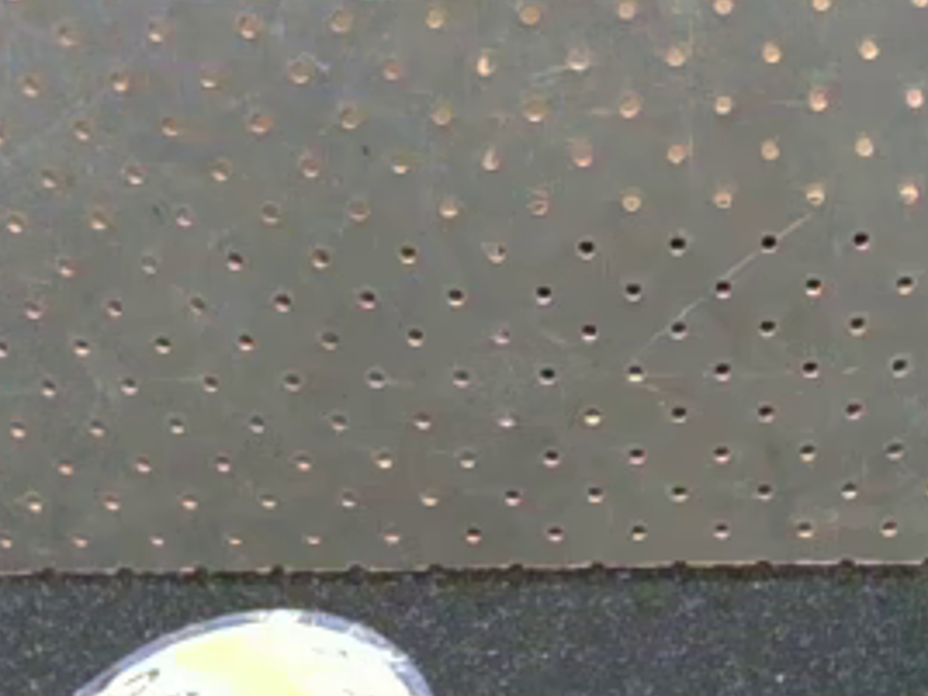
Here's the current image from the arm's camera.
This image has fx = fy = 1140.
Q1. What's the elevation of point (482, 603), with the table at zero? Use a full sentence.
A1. Measured up from the table, point (482, 603) is at 0.0 cm.

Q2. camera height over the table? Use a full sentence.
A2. The lens's height over the table is 23.1 cm.

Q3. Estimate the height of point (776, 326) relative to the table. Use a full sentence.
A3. Relative to the table, the height of point (776, 326) is 8.0 cm.

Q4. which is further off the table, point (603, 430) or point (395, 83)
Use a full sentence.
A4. Of point (603, 430) and point (395, 83), point (395, 83) is higher.

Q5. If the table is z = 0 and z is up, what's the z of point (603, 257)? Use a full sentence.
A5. Relative to the table, the height of point (603, 257) is 10.1 cm.

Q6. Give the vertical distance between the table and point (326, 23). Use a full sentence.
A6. Point (326, 23) is 16.7 cm above the table.

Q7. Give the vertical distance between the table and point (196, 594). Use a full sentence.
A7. Measured up from the table, point (196, 594) is at 0.0 cm.

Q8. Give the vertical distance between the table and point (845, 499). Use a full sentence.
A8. Point (845, 499) is 2.5 cm above the table.

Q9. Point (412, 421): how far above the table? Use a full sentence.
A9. Point (412, 421) is 5.3 cm above the table.

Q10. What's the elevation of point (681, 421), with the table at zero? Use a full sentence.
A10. Measured up from the table, point (681, 421) is at 5.1 cm.

